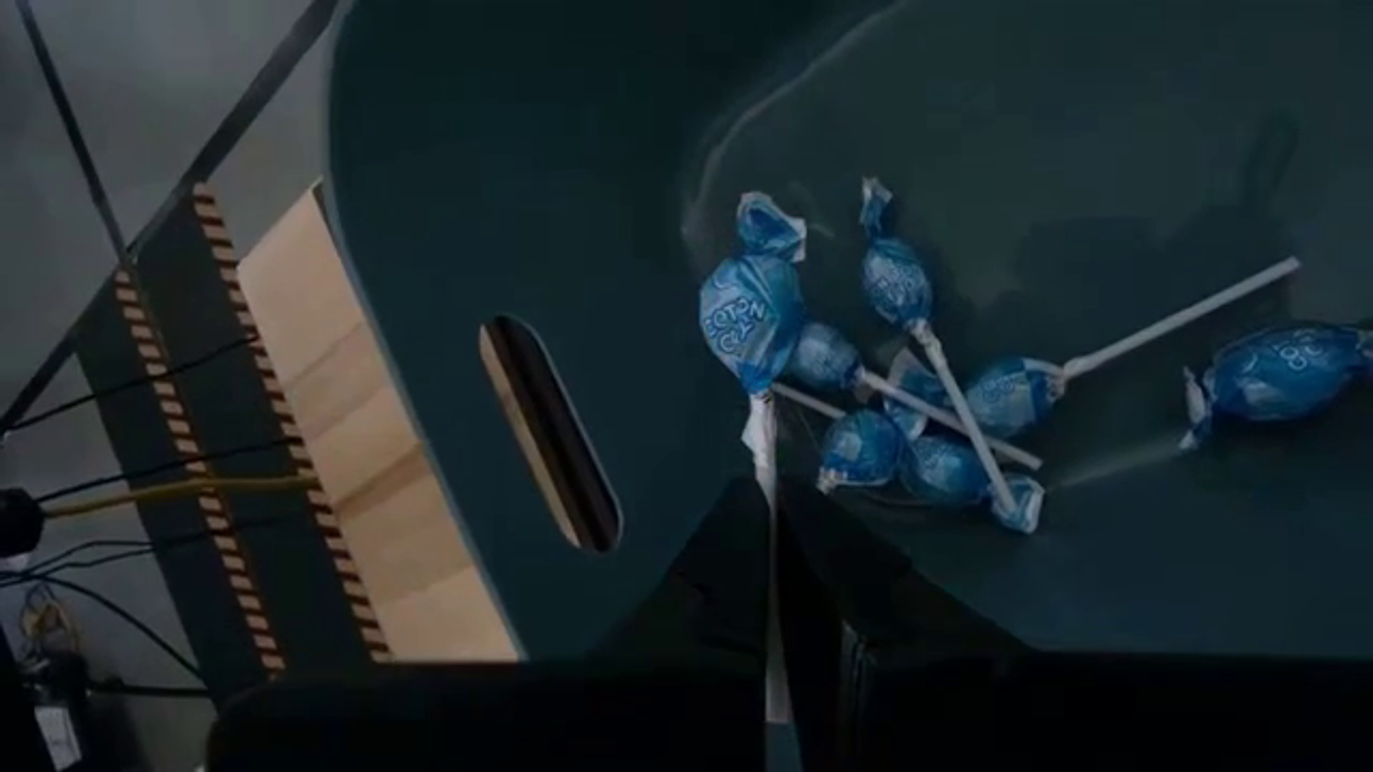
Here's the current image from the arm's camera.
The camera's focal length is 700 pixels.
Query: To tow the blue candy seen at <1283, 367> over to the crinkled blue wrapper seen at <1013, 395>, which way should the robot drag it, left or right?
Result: left
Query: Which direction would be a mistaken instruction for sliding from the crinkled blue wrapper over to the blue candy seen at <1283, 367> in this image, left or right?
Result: left
